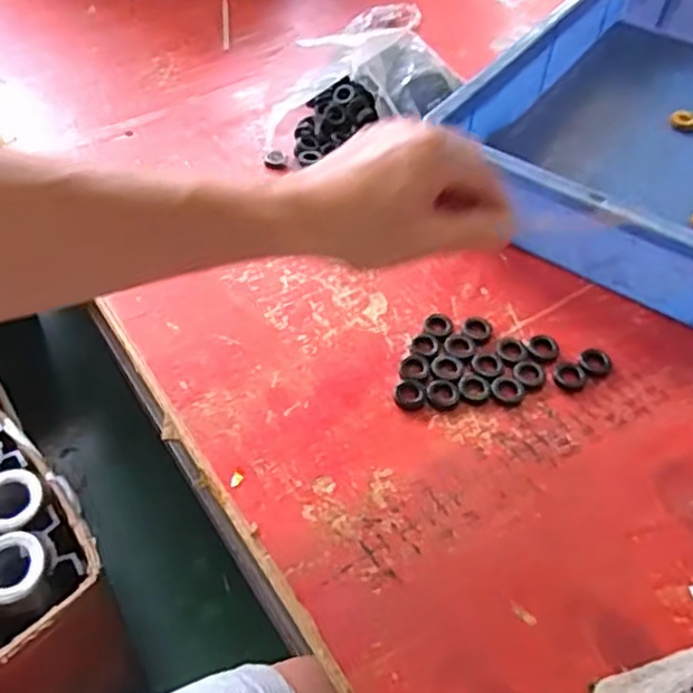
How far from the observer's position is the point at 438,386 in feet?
1.496

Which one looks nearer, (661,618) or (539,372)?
(661,618)

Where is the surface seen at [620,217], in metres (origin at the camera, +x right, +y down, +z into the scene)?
(0.177, -0.084, 0.464)

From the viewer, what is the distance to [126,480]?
1259 mm

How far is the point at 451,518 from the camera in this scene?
0.402 meters

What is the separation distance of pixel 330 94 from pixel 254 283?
211 mm

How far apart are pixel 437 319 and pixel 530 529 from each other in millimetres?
154

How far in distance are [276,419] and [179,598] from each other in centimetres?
80.0

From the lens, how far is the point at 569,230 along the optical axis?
1.637ft

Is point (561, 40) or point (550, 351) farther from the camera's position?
point (561, 40)

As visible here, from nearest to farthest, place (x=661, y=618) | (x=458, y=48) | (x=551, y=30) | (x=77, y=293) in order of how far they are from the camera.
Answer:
(x=77, y=293)
(x=661, y=618)
(x=551, y=30)
(x=458, y=48)

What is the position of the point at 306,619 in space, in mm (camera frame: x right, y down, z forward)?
(-21, 139, 364)

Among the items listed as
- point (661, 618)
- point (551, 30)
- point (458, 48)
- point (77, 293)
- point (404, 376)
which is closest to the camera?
point (77, 293)

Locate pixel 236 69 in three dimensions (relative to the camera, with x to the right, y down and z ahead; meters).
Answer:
(-0.111, -0.279, 0.701)

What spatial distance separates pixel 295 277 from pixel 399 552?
217 mm

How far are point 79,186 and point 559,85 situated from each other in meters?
0.531

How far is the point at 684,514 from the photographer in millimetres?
412

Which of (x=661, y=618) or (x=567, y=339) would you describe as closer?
(x=661, y=618)

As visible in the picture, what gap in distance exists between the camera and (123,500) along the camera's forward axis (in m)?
1.249

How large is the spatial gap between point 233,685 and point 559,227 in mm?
386

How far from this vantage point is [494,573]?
15.07 inches

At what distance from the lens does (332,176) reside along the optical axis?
36.8 cm

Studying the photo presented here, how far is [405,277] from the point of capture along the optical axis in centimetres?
52.3
